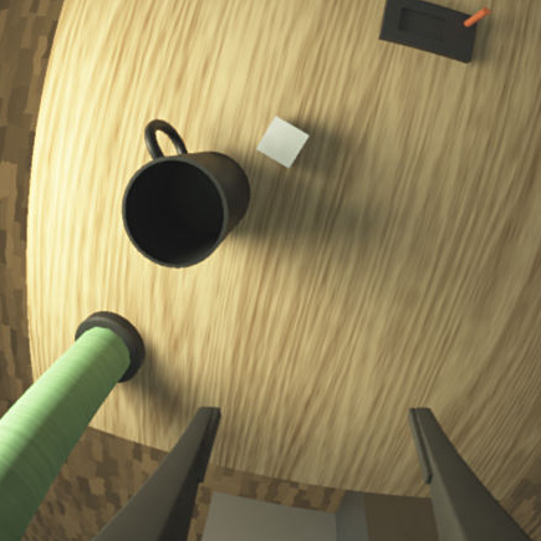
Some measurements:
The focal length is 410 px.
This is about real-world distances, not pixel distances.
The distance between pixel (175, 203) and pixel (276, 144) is 0.123 m.
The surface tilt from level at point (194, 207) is 0 deg.
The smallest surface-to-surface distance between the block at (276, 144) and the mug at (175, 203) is 0.026 m.
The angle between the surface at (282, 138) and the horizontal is 0 deg.
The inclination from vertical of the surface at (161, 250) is 0 deg.
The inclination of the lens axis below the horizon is 71 deg.
